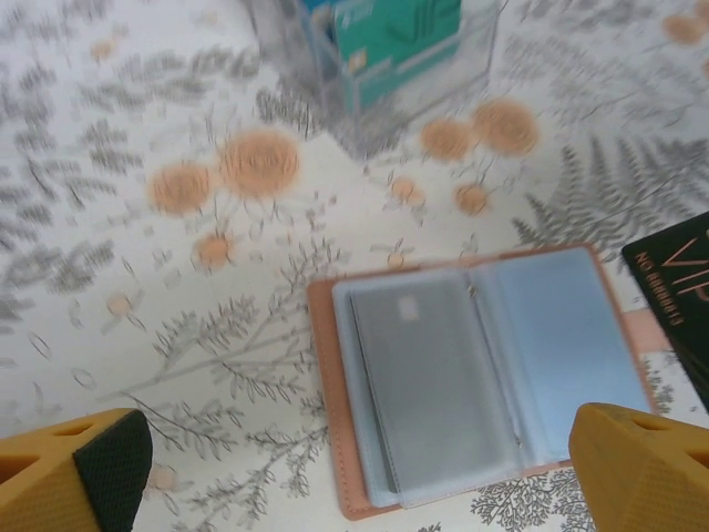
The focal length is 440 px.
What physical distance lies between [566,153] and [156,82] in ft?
0.79

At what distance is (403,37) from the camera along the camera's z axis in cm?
23.2

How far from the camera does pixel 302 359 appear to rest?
0.20 meters

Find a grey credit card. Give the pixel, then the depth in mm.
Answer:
[427, 376], 197 mm

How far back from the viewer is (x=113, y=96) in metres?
0.23

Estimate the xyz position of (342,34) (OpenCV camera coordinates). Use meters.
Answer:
(-0.003, -0.112, 0.210)

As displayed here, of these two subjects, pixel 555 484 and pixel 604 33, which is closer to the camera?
pixel 555 484

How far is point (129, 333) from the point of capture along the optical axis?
195mm

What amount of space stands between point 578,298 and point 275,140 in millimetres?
180

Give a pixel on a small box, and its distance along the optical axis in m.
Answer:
(388, 57), 0.234 m

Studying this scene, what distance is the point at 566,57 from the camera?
0.29 metres

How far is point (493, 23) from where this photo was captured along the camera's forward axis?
0.29 meters

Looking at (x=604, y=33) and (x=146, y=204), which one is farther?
(x=604, y=33)

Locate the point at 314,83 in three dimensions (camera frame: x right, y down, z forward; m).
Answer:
(-0.019, -0.099, 0.236)

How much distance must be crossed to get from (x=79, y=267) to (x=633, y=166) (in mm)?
312

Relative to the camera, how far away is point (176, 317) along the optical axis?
20.0 cm

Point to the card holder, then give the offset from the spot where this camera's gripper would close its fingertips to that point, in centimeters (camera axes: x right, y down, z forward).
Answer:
(554, 333), offset (10.0, -0.2, 12.2)

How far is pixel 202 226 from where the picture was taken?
0.708 feet

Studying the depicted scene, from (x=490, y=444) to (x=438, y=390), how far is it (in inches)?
1.29

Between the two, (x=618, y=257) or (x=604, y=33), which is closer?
(x=618, y=257)
